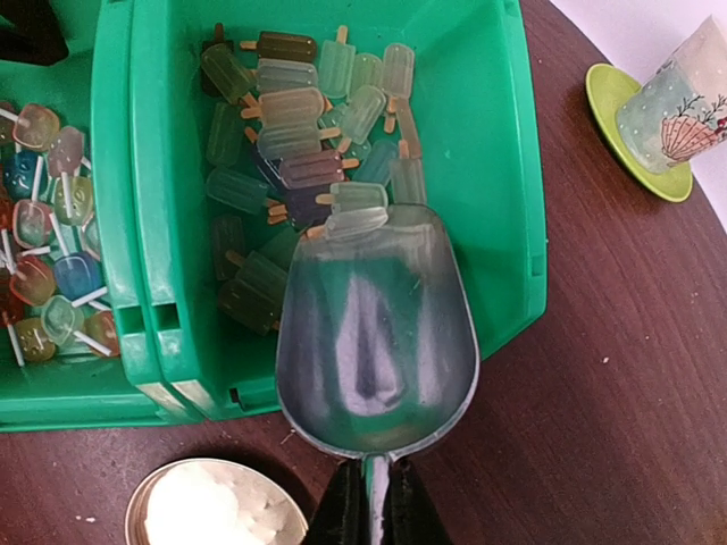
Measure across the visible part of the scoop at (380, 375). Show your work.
Physical size ≈ 5.6 cm
Opposite edges: (282, 404), (477, 348)
Apparent size = √((477 - 282)² + (404 - 348)²) = 203 px
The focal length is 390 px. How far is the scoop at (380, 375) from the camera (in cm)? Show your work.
Depth = focal length × physical size / apparent size = 390 × 5.6 / 203 = 10.8 cm
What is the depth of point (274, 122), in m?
0.155
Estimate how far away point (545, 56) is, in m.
0.295
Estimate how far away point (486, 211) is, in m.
0.133
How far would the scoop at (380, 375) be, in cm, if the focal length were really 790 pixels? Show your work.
Depth = focal length × physical size / apparent size = 790 × 5.6 / 203 = 21.8 cm
